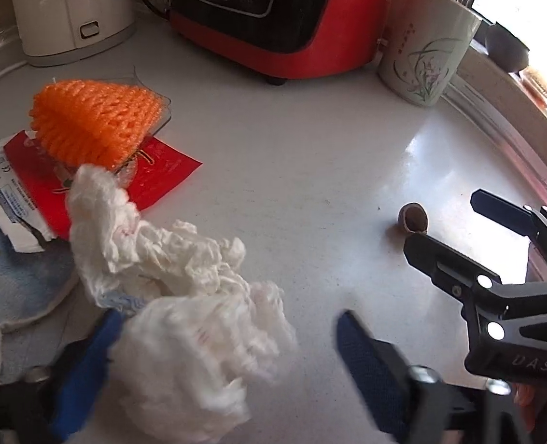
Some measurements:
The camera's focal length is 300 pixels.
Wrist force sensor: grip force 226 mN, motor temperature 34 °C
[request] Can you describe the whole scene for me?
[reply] A cluttered counter holds crumpled white tissue, a bright orange netted item and a red wrapper, with a small brown round object off to the right. Behind them are a red and black appliance and a patterned cup near a window. Dark gripper jaws reach in from the lower edge and the right side.
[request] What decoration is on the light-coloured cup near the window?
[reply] A dark, plant-like line design
[request] At what distance from the camera does the crumpled white tissue at (185, 310) appear? Answer in mm.
[reply] 73
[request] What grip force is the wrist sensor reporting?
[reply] 226 mN
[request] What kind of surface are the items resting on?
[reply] They are resting on a smooth, pale countertop.
